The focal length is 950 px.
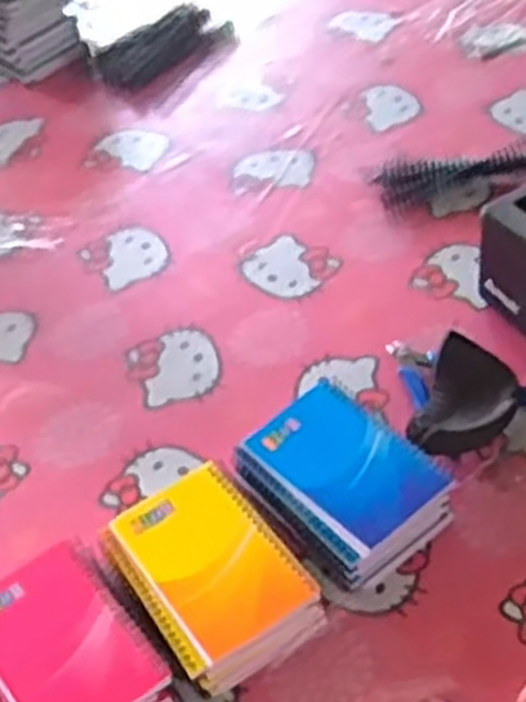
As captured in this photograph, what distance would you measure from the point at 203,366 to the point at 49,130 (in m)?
0.399

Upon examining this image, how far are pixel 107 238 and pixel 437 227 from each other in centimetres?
30.2

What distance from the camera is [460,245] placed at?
0.836 meters

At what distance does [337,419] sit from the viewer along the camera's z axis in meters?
0.669

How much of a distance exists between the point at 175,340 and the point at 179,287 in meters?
0.067

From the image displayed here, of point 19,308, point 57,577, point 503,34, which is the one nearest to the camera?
point 57,577

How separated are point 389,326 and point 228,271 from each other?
16.4 cm

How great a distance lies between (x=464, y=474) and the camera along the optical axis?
66.7cm

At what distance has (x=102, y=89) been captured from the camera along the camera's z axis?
43.86 inches

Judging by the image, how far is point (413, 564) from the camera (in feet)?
2.044

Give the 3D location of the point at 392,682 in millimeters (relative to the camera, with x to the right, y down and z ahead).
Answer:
(80, 205, 568)

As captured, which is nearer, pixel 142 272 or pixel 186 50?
pixel 142 272

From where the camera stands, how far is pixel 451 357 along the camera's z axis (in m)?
0.707

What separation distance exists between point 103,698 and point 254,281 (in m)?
0.411

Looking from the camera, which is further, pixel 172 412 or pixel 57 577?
pixel 172 412

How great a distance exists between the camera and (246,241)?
35.32 inches

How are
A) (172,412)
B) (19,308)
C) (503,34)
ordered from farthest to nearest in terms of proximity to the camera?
(503,34) → (19,308) → (172,412)

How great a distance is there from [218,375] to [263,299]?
0.308 feet

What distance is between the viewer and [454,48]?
107.8cm

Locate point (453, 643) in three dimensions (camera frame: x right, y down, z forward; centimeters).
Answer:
(12.0, 18.5, 58.1)

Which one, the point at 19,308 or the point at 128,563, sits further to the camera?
the point at 19,308

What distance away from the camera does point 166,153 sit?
1.008 meters

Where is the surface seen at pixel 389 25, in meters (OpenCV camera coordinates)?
(0.144, -0.359, 1.113)
